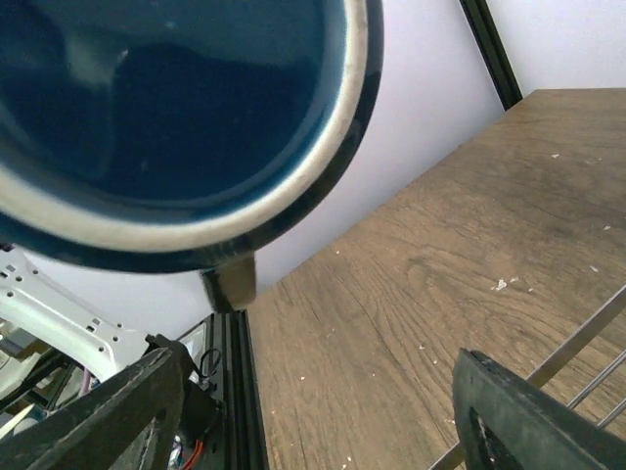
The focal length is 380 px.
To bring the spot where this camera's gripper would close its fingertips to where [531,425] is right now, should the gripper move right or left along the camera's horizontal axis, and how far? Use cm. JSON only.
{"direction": "right", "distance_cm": 3.4}

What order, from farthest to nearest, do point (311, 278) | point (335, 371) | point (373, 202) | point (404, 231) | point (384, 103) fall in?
point (373, 202) > point (384, 103) > point (311, 278) > point (404, 231) > point (335, 371)

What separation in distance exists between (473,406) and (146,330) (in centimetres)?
83.4

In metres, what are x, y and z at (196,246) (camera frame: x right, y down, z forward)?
(-0.020, 0.002, 0.068)

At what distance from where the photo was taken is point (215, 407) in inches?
20.41

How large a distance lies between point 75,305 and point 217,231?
0.459 m

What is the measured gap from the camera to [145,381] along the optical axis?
0.076m

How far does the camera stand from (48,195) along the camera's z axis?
5.8cm

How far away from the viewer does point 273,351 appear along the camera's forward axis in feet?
1.910

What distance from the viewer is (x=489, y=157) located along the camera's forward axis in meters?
0.644

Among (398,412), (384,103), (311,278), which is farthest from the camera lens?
(384,103)

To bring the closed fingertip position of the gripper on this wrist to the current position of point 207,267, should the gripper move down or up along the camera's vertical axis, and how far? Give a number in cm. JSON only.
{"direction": "up", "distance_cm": 2.8}

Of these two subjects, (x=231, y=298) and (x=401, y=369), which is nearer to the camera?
(x=231, y=298)

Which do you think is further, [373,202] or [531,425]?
[373,202]

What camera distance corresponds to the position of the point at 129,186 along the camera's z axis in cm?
6.6

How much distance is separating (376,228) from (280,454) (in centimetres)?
39.6

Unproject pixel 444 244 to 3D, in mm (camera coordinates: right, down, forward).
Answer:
(188, 13, 538)

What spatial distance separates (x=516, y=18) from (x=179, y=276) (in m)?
0.793

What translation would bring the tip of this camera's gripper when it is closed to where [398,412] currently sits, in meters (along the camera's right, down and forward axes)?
(0.086, 0.142, 0.283)

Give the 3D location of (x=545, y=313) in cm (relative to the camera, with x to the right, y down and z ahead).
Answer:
(22.7, 7.6, 36.6)

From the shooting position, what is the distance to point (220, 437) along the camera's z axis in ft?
1.567

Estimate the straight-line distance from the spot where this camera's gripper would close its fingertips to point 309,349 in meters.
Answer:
0.458

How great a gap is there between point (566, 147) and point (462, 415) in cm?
58.9

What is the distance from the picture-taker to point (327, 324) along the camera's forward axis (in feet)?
1.820

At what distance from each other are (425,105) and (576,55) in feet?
0.835

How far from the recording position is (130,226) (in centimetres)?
6.3

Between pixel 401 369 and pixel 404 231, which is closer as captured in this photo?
pixel 401 369
